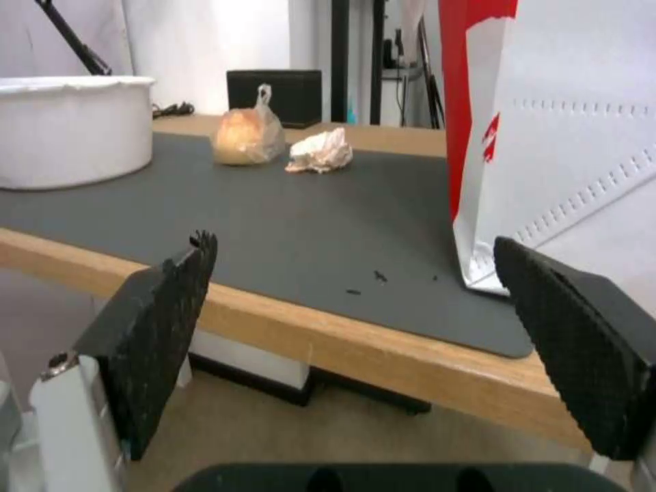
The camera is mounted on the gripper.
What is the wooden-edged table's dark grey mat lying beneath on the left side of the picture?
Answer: The mat is under a white round container.
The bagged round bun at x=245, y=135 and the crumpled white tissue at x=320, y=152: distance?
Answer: 11.2 centimeters.
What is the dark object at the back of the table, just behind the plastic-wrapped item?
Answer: It is a black, box-shaped object.
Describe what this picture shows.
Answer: A gripper with two dark, rough-textured fingers faces a wooden-edged table with a grey mat holding a white round container, a bun in a clear plastic bag, a crumpled white wad and a white-and-red bag.
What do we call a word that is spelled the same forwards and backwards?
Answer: Such a word is called a palindrome.
